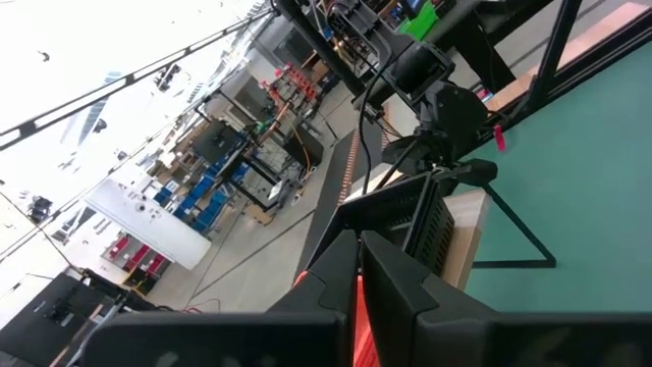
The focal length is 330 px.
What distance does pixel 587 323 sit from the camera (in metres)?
0.035

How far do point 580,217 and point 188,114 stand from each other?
208.22 inches

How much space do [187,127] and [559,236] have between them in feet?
17.307

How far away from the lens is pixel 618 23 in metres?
0.571

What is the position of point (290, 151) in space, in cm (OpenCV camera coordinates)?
(-54.2, -50.2, 470.6)

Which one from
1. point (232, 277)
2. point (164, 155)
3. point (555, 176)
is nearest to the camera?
point (555, 176)

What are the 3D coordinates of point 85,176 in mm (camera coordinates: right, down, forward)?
(-3299, -133, 4418)

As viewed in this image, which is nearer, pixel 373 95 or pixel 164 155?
pixel 373 95

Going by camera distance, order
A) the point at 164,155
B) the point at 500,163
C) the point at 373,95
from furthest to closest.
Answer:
the point at 164,155 → the point at 373,95 → the point at 500,163

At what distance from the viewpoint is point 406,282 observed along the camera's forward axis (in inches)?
2.71

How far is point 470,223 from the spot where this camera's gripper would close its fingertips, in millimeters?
260

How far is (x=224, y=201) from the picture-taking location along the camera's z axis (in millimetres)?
5568

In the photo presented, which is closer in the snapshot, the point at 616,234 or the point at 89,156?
the point at 616,234

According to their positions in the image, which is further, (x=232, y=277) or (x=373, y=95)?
(x=232, y=277)

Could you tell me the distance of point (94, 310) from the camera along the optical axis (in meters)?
2.873

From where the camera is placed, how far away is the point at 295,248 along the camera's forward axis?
3.300 metres

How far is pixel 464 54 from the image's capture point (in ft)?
3.115

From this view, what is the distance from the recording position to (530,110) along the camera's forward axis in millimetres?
595

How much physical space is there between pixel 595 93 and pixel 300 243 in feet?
9.744

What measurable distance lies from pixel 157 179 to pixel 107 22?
225.1 cm

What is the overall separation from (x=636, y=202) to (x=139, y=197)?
5.523m

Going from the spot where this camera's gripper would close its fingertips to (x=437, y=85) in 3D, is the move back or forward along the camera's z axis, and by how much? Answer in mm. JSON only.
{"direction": "forward", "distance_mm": 321}

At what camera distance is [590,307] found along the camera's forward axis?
1.108 feet

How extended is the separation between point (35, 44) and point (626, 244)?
4.324 meters

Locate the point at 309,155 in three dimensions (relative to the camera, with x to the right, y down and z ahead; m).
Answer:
(-0.279, -0.440, 4.669)

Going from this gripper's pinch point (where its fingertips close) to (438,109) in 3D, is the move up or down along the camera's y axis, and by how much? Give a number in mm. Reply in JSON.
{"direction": "up", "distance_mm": 117}

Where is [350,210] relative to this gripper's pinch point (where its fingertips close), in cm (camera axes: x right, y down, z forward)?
(1.9, 1.3, 32.9)
